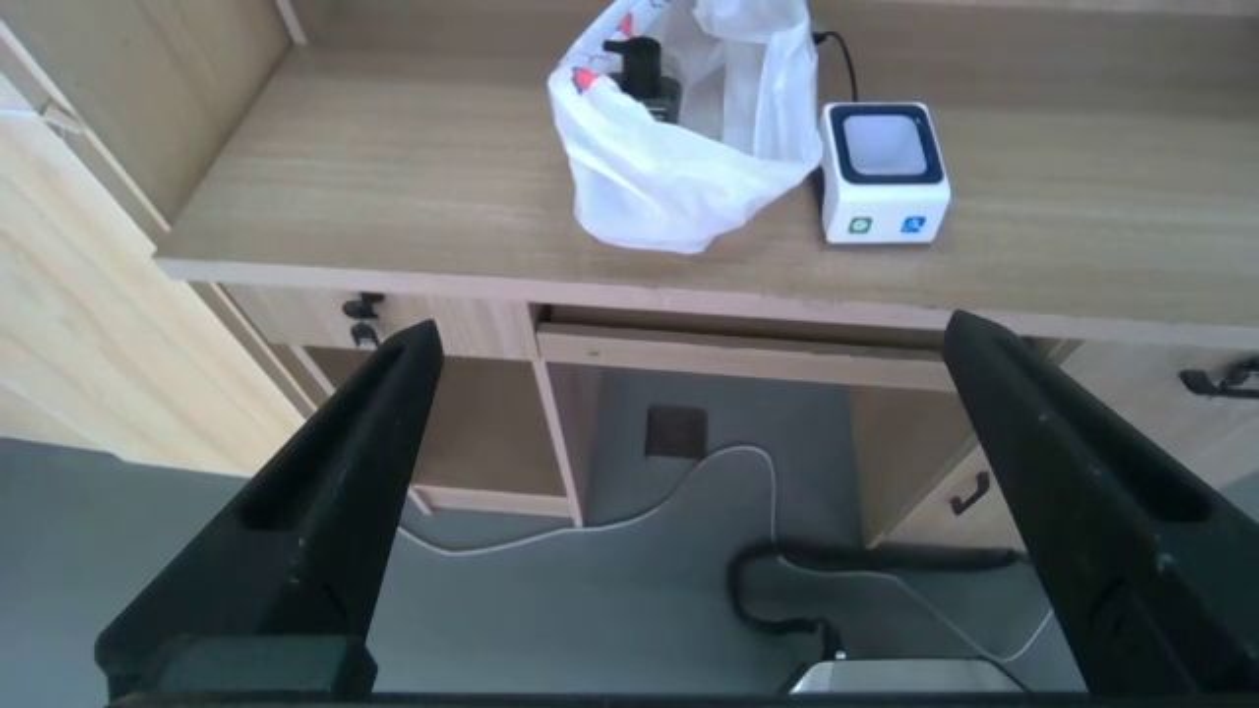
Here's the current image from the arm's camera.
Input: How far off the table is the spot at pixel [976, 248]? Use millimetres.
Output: 0 mm
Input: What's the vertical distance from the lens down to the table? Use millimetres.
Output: 416 mm
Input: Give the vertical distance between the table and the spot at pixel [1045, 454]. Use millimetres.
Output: 329 mm
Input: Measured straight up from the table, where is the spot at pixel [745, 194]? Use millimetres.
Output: 57 mm
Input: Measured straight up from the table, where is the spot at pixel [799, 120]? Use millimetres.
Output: 68 mm
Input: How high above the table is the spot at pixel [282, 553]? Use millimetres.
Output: 337 mm
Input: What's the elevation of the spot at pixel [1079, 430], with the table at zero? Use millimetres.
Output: 331 mm
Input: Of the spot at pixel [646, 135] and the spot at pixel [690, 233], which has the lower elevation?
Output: the spot at pixel [690, 233]
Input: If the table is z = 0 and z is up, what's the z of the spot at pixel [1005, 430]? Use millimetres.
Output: 321 mm
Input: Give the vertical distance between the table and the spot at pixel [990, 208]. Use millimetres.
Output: 0 mm
